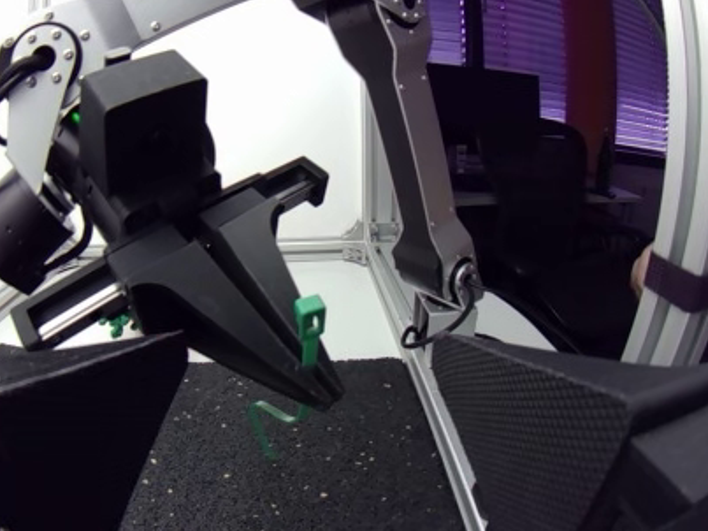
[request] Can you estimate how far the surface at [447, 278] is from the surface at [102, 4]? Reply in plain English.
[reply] As the crow flies, the surface at [102, 4] to the surface at [447, 278] is 37.9cm.
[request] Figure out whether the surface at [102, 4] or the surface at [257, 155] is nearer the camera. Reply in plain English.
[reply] Weighing the surface at [257, 155] against the surface at [102, 4] for camera distance, the nearer is the surface at [102, 4].
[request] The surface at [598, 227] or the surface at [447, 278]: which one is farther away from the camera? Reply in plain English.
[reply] Comparing the surface at [447, 278] and the surface at [598, 227], the more distant object is the surface at [598, 227].
